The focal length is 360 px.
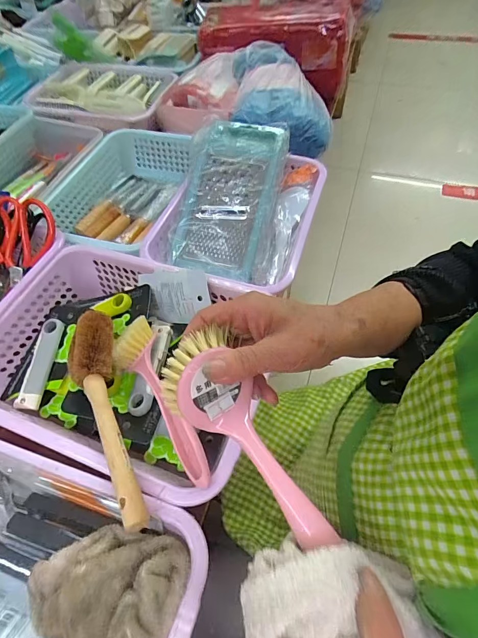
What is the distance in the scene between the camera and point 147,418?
0.407 meters

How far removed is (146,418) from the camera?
408 millimetres

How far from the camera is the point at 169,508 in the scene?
316 mm

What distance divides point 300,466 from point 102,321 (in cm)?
29.0

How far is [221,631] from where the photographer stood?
0.688 meters

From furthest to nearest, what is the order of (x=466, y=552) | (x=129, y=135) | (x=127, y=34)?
(x=127, y=34) > (x=129, y=135) > (x=466, y=552)

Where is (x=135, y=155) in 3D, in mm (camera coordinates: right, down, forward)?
(-214, -336, 740)

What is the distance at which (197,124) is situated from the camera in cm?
76.6

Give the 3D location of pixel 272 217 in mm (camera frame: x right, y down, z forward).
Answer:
(50, -152, 537)

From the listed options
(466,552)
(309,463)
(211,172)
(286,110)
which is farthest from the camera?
(286,110)

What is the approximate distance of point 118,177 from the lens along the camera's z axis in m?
0.735

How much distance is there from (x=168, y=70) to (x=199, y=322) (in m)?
0.890

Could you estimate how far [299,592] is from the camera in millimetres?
188

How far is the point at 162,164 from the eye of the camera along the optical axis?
74.0cm

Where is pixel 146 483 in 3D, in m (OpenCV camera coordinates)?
(-0.085, 0.150, 0.328)

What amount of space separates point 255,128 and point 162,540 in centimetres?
59.4

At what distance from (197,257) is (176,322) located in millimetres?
106

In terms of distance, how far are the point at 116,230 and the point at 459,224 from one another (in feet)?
5.049

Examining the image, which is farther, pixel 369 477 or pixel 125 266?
pixel 125 266

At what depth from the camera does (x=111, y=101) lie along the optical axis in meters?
0.752

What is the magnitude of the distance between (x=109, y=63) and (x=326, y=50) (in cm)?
56.0

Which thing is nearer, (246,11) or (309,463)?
(309,463)

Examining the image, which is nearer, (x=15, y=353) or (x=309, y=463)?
(x=309, y=463)
